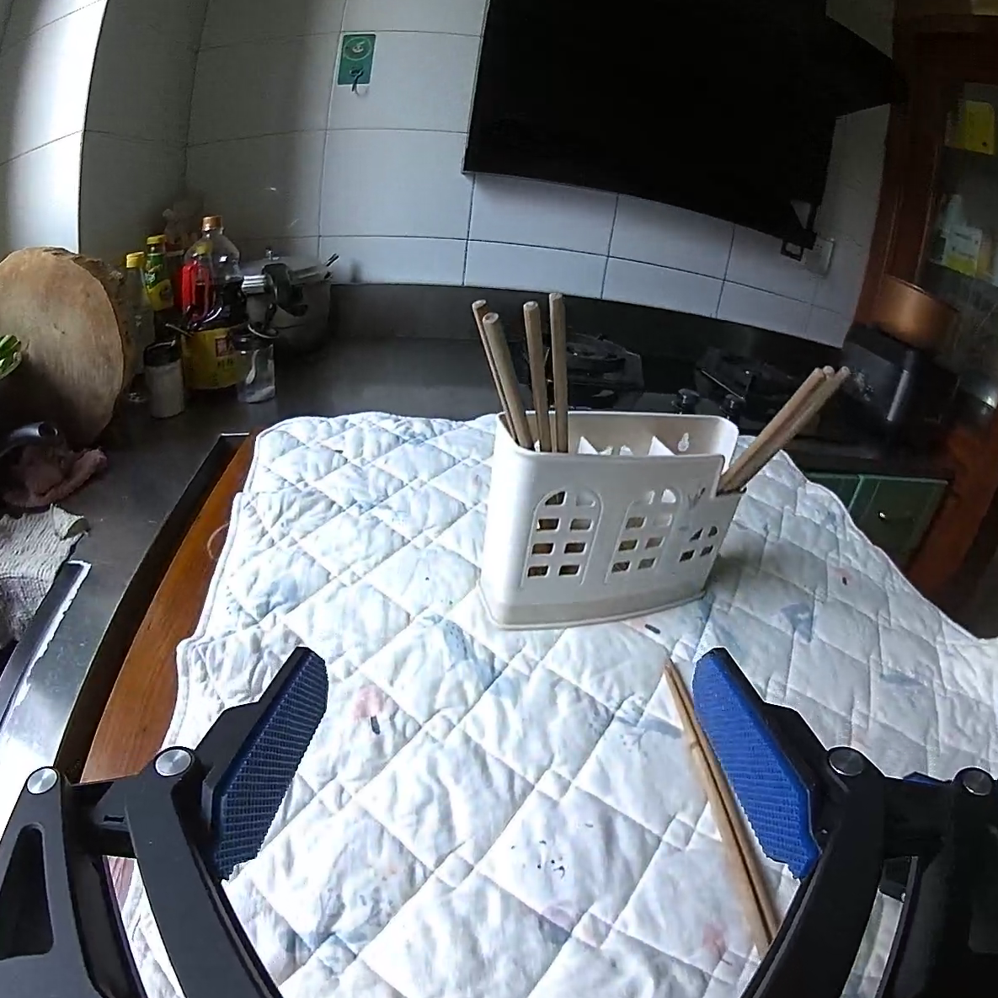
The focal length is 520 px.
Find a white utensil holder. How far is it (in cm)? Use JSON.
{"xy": [615, 526], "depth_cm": 33.5}
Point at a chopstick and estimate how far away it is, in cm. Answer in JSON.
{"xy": [536, 325], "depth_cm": 22.6}
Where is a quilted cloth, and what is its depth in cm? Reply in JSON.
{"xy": [488, 868], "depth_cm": 21.8}
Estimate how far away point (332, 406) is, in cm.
72.4
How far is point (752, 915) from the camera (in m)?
0.189
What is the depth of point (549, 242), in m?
1.045
